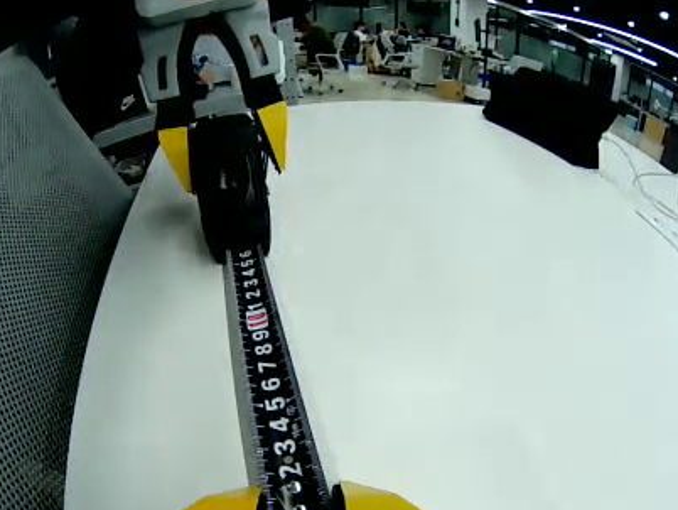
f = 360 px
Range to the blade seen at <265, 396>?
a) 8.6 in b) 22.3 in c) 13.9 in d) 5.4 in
d) 5.4 in
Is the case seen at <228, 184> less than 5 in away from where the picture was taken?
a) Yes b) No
b) No
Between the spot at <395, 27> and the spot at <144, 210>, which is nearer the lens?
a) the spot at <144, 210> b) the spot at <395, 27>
a) the spot at <144, 210>
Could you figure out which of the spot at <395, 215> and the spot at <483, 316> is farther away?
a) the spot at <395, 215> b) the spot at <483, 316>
a) the spot at <395, 215>
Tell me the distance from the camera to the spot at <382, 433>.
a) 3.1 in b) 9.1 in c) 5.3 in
c) 5.3 in
